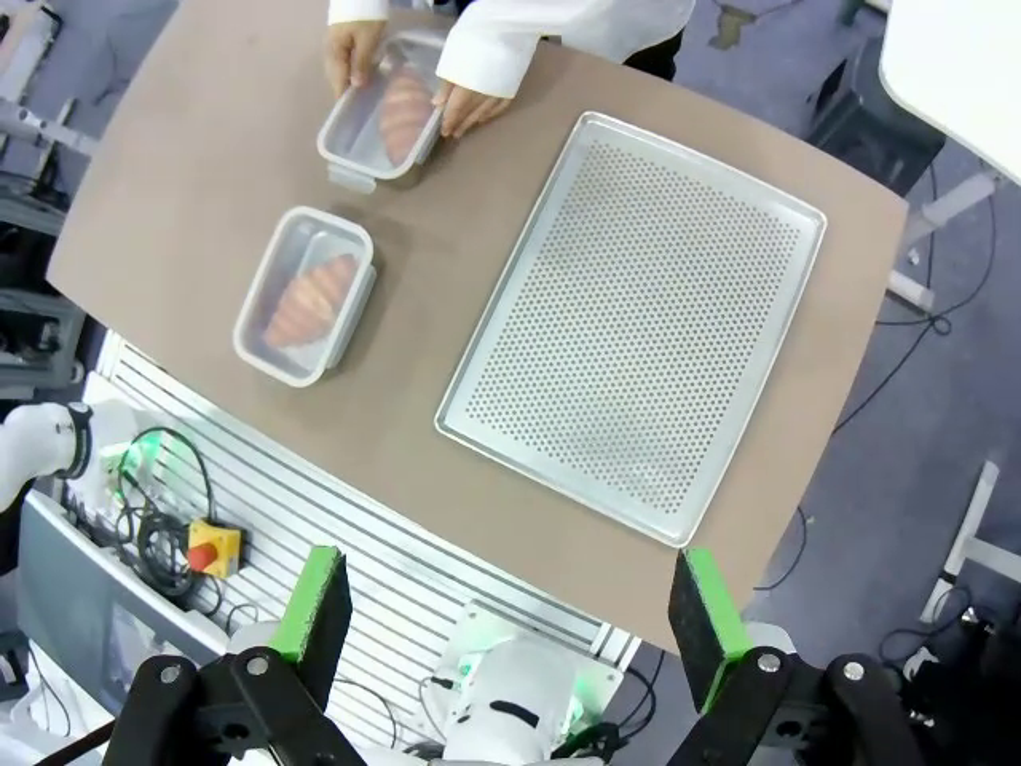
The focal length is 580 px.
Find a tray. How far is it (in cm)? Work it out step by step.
Location: (637, 319)
Opposite edges: (506, 263), (762, 385)
Apparent span = √((762 − 506)² + (385 − 263)²) = 284 px
Actual span ≈ 31.0 cm
Distance = focal length × actual span ÷ apparent span = 580 × 31.0 ÷ 284 = 63.3 cm
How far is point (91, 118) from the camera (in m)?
1.83
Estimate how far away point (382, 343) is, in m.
0.66
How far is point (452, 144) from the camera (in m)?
0.65
